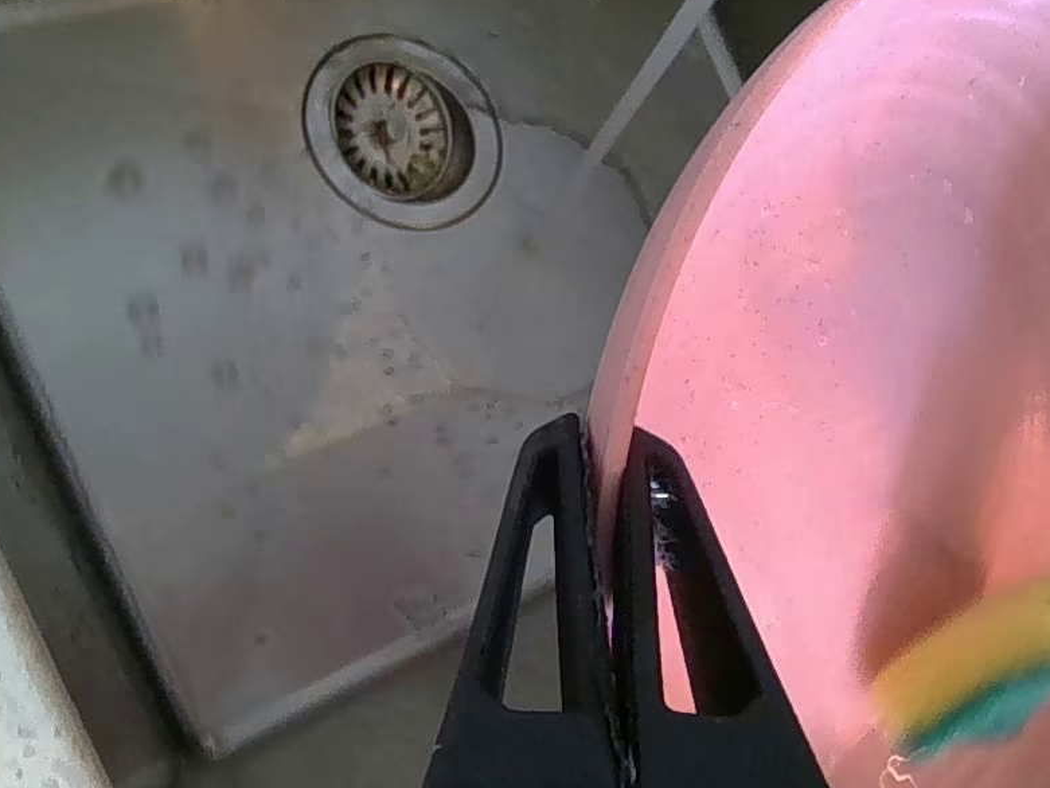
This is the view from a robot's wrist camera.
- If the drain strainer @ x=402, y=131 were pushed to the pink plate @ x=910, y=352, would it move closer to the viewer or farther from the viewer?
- Closer.
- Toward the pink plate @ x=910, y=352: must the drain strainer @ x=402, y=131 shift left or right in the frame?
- Right.
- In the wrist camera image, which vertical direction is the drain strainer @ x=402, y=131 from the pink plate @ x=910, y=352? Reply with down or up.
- Up.
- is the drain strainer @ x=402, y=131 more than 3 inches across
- Yes.
